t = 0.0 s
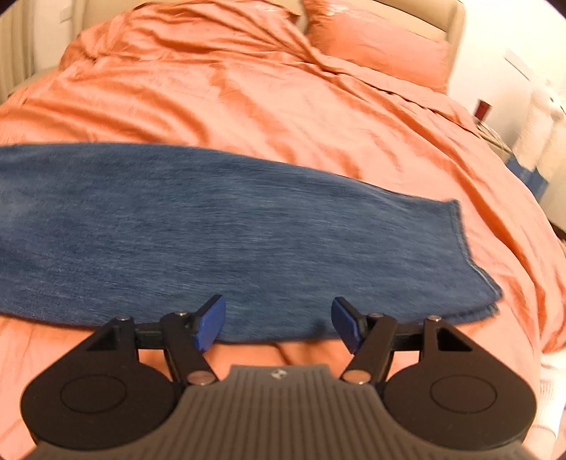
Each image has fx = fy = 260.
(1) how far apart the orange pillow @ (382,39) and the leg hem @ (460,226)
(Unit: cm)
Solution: 84.2 cm.
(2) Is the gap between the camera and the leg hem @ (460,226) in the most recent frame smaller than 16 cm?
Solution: No.
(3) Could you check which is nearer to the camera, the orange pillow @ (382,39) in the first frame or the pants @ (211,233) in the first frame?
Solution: The pants.
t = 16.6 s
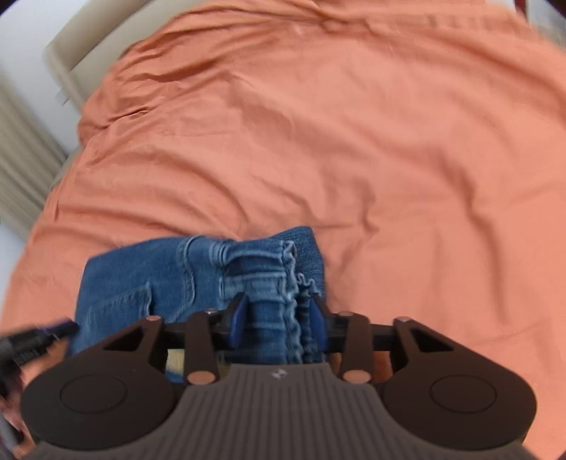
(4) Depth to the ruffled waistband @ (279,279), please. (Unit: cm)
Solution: 14.0 cm.
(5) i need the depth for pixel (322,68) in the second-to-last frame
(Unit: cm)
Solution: 67.2 cm.
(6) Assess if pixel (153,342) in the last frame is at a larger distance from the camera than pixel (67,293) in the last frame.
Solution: No.
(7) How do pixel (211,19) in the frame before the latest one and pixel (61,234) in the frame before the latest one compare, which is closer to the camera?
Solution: Pixel (61,234) in the frame before the latest one.
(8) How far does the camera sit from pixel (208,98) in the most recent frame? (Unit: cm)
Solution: 45.2 cm.
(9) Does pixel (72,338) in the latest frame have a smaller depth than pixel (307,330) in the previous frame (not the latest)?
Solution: No.
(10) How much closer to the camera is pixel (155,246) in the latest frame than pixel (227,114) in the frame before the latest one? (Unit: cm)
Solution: 17.6 cm.
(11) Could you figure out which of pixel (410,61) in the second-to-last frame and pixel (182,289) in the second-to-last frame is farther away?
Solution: Pixel (410,61) in the second-to-last frame.
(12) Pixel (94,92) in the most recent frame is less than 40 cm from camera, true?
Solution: No.
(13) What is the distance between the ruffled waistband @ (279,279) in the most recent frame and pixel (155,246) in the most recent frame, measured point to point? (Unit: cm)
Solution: 11.6 cm.
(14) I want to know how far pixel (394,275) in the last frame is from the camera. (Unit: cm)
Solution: 17.7 cm.
